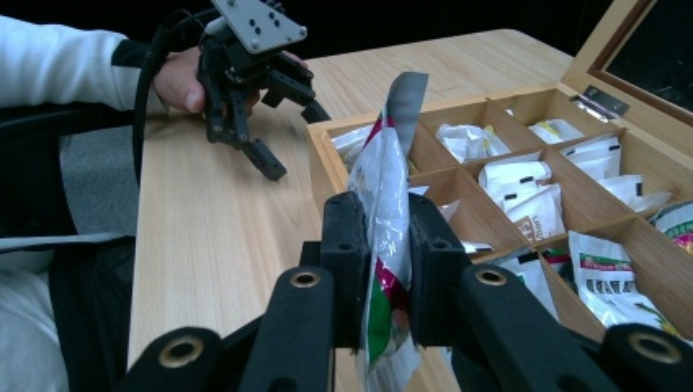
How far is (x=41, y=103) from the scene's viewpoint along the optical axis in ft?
1.14

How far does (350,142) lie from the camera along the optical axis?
25.2 cm

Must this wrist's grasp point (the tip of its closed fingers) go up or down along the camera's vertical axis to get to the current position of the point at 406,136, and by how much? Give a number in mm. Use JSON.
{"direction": "up", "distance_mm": 24}

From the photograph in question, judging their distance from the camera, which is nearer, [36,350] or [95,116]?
[36,350]

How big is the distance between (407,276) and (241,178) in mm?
276

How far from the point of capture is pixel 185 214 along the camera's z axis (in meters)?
0.30

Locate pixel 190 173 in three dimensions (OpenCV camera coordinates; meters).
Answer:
(-0.149, -0.021, 0.339)

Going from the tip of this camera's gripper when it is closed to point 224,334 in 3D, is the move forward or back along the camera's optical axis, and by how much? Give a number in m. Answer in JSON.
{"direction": "forward", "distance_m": 0.112}

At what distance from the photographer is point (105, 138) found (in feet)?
4.54

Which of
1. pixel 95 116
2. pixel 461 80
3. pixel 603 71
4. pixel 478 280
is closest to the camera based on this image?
pixel 478 280

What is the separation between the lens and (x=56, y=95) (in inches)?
13.25

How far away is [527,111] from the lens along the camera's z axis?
1.009 feet

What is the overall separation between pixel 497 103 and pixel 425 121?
6.5cm

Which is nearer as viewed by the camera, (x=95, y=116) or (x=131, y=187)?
(x=95, y=116)

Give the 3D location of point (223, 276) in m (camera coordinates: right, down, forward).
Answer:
(-0.088, 0.058, 0.255)

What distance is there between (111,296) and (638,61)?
468 millimetres

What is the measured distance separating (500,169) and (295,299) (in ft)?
0.67

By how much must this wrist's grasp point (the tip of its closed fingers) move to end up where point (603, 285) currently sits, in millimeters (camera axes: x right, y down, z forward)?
(123, 39, 68)

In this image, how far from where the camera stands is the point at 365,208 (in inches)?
3.82

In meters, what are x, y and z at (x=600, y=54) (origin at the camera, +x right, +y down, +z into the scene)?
(0.205, -0.114, 0.284)

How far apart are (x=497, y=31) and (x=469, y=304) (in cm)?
66.3

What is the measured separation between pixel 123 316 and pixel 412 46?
0.52m

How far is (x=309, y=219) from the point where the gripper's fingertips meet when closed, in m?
0.19

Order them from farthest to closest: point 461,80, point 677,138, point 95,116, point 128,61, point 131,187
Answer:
point 131,187
point 461,80
point 95,116
point 128,61
point 677,138

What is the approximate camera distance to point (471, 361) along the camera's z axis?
0.221ft

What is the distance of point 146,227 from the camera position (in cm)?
29.1

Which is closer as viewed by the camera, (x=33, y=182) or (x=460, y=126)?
(x=460, y=126)
